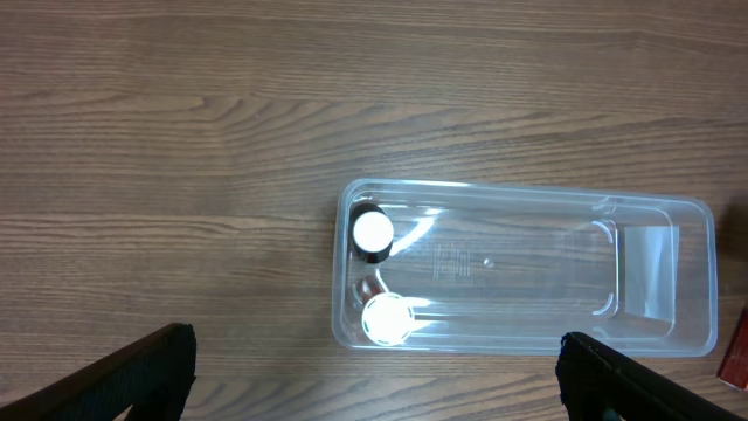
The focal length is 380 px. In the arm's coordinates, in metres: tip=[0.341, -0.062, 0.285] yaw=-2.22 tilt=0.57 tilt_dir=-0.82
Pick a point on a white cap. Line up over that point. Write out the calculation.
White cap: at (372, 226)
Going straight down, the gripper lands at: (343, 275)
Offset right in the image ≈ 0.016 m
Offset up in the image ≈ 0.041 m
Image right, in the arm's axes = (cos(yaw), sin(yaw)) = (cos(-2.22), sin(-2.22)) = (-0.605, -0.797)
Image up, in the arm's axes = (-sin(yaw), cos(yaw)) = (0.797, -0.605)
Move = offset right × image right + offset up × image up = 0.016 × (-0.605, -0.797) + 0.041 × (0.797, -0.605) = (0.023, -0.038) m
Target = tip + move = (0.341, -0.062) + (0.023, -0.038) = (0.364, -0.100) m
Distance to move = √(0.023² + (-0.038)²) = 0.044 m
Lined up before moving (within 0.02 m)? 0.044 ≥ 0.02, so no
